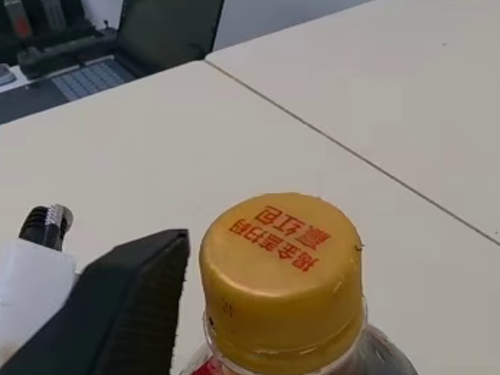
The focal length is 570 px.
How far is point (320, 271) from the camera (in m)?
0.089
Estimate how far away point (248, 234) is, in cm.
9.0
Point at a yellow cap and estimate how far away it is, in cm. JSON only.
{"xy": [278, 254], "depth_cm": 9.1}
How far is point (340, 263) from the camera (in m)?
0.090
